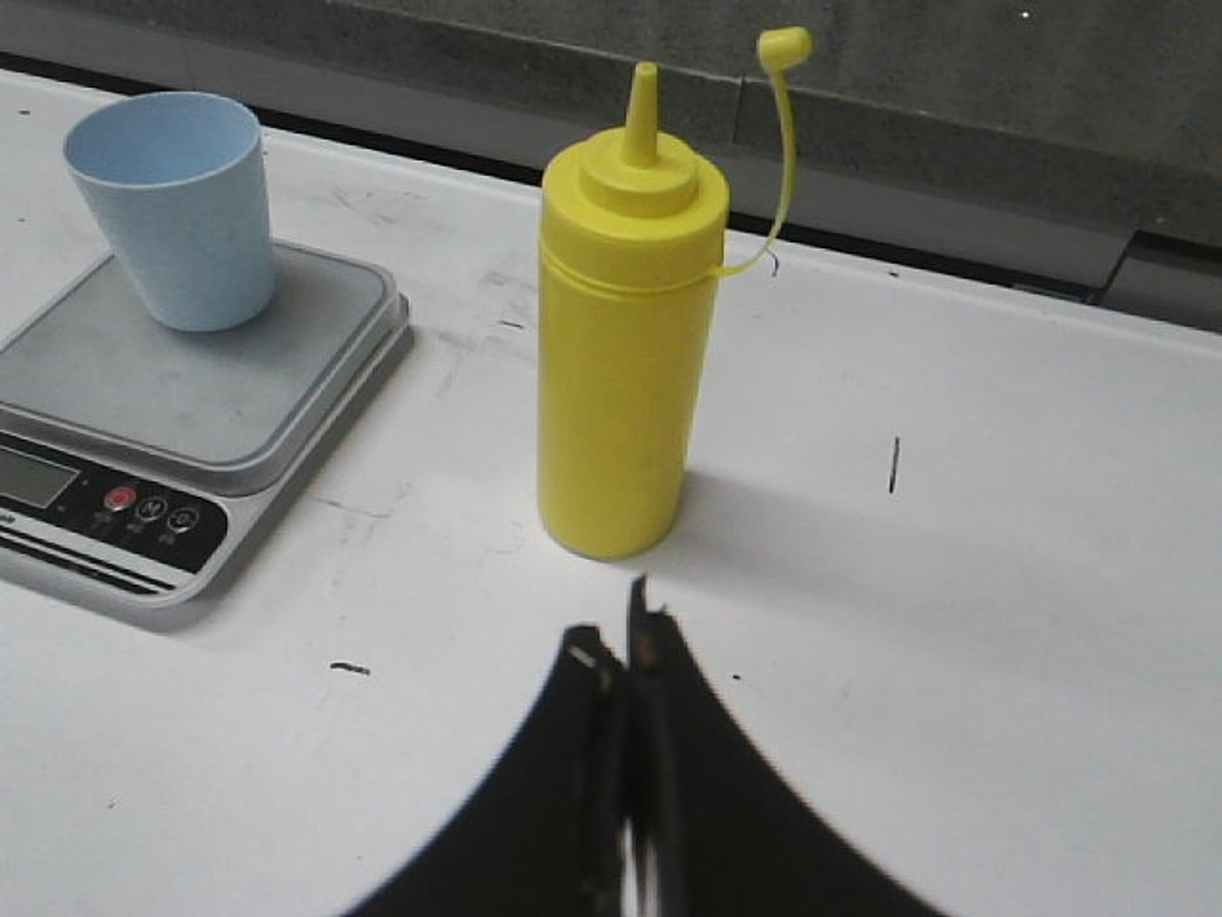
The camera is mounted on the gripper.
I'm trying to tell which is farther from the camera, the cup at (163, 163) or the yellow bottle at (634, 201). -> The cup
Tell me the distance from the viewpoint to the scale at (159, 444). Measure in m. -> 0.383 m
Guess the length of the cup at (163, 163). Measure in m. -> 0.100 m
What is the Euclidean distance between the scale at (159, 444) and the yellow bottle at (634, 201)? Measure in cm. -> 22.5 cm
